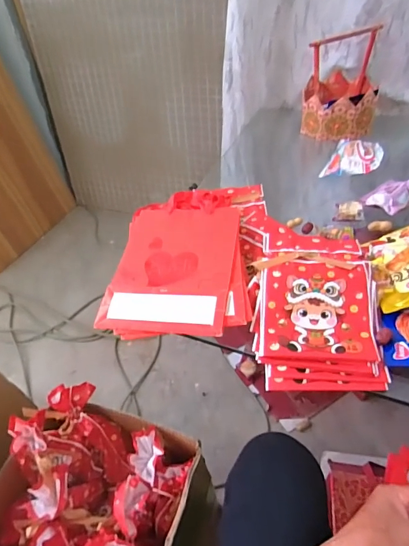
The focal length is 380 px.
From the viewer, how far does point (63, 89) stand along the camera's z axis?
1371 mm

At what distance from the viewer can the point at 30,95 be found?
1.410 meters

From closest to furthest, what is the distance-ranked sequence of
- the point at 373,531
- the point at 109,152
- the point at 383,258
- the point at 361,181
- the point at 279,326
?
the point at 373,531, the point at 279,326, the point at 383,258, the point at 361,181, the point at 109,152

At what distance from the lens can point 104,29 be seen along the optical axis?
1.194 m

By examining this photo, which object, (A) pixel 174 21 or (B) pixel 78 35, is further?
(B) pixel 78 35

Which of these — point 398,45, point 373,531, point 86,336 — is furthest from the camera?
point 86,336

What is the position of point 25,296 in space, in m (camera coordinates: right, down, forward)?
(-0.613, 0.079, 1.311)

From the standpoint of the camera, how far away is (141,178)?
1.457m

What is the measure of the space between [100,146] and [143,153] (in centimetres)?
17.8

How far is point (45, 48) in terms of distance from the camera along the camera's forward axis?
51.13 inches

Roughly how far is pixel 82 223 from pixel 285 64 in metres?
0.981

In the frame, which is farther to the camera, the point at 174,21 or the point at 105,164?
the point at 105,164

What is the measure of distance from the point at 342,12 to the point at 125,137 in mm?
802

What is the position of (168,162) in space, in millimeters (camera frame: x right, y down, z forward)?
(-129, -394, 1375)

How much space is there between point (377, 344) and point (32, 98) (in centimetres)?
145.5

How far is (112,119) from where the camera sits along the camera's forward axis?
4.478 ft

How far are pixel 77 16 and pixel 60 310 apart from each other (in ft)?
3.027

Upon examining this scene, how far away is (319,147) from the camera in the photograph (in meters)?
1.086

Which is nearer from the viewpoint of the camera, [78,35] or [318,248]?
[318,248]

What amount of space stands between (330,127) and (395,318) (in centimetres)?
53.2

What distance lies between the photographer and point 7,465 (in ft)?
1.993

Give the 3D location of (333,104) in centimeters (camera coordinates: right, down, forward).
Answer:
(28.8, -37.5, 85.6)

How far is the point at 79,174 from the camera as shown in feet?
5.104
